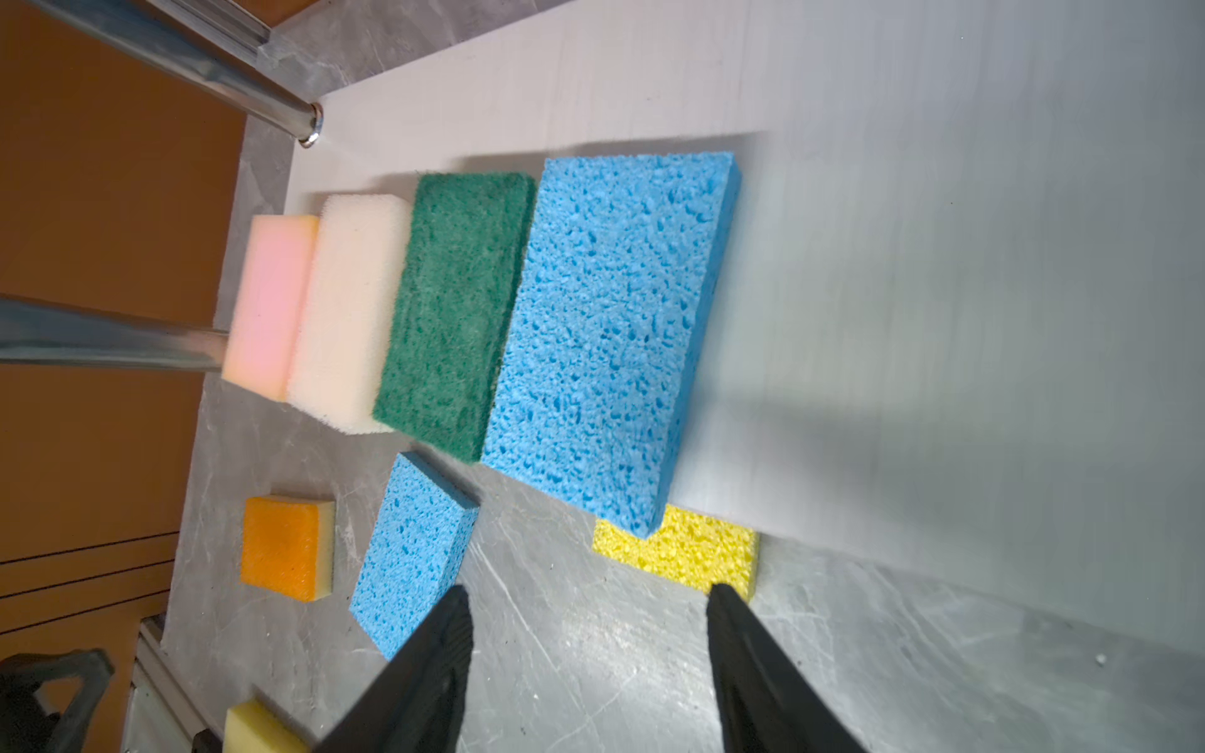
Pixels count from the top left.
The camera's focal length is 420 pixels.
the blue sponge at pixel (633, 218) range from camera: 15 cm
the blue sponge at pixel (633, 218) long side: 12 cm
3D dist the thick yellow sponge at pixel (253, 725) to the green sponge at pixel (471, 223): 45 cm
